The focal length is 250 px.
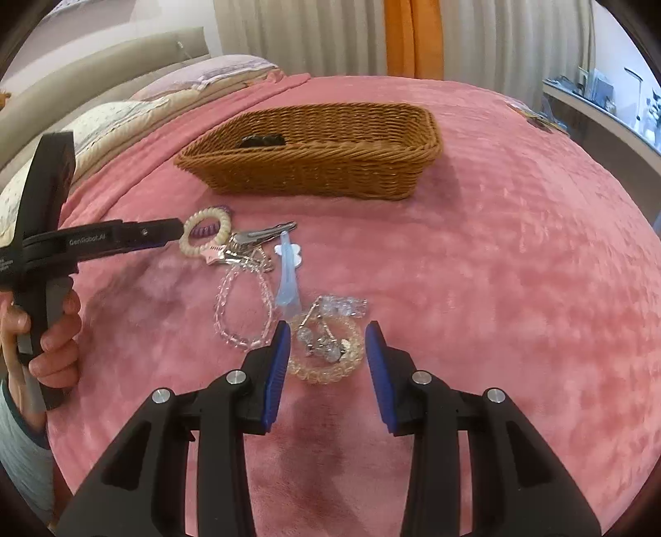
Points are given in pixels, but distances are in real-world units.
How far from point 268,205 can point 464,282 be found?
0.634 feet

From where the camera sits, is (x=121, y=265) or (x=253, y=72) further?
(x=253, y=72)

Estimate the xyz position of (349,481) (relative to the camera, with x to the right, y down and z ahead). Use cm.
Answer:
(1.0, 10.1, 8.9)

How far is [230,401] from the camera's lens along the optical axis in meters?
0.063

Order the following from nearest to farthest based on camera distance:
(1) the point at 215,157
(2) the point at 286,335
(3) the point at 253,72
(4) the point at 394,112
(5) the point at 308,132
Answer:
(2) the point at 286,335, (1) the point at 215,157, (4) the point at 394,112, (5) the point at 308,132, (3) the point at 253,72

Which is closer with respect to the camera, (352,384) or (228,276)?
(352,384)

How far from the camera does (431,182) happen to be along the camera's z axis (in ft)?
0.820

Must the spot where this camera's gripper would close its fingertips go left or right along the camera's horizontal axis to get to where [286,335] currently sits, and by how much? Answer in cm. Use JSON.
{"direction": "left", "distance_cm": 1.9}

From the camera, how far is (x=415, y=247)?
0.188 metres

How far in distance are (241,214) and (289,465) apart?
0.223 m

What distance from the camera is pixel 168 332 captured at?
0.156 m

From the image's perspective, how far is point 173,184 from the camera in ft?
1.088

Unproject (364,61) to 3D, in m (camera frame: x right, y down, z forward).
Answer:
(0.262, -1.533, 1.415)

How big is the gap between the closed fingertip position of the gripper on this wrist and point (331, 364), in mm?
17

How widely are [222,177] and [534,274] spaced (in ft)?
1.026

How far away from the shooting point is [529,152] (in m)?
0.321

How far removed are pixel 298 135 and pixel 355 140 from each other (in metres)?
0.087

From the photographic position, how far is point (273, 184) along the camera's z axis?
0.810ft

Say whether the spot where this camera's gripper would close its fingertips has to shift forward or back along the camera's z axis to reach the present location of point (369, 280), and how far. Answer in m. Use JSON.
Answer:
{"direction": "forward", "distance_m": 0.042}

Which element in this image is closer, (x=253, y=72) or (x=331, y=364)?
(x=331, y=364)

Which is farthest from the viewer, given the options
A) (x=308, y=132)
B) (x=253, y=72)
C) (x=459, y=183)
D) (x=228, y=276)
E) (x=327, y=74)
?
(x=327, y=74)

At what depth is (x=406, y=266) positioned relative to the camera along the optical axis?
0.177 m

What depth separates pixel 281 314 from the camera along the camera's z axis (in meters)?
0.161

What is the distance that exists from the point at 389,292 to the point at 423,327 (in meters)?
0.033

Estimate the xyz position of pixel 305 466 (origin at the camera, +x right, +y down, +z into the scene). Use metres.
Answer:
(-0.012, 0.097, 0.096)

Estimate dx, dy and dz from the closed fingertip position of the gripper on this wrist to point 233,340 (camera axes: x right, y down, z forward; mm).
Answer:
(-62, 10, 20)

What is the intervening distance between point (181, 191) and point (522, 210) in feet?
1.408
